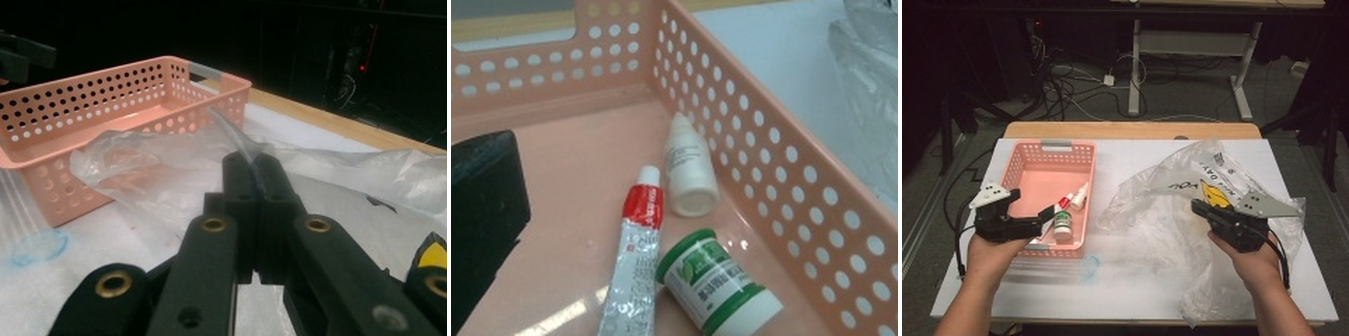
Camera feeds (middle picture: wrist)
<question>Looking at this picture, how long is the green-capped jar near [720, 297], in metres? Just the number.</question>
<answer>0.053</answer>
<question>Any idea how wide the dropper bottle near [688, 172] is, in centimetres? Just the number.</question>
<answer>2.9</answer>
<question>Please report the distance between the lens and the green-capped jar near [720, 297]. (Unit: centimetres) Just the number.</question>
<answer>17.3</answer>
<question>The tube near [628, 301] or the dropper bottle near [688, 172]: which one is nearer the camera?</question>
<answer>tube</answer>
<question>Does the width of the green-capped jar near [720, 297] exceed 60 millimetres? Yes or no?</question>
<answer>No</answer>
